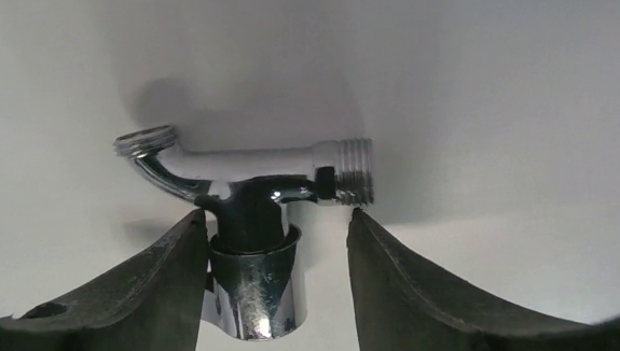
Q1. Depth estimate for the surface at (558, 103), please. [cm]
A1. 12.8

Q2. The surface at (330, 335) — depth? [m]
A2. 0.177

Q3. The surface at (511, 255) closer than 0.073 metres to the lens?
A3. No

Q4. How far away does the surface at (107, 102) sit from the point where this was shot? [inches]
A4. 5.7

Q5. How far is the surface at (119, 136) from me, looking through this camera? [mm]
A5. 150

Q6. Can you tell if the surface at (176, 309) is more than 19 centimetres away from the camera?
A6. No

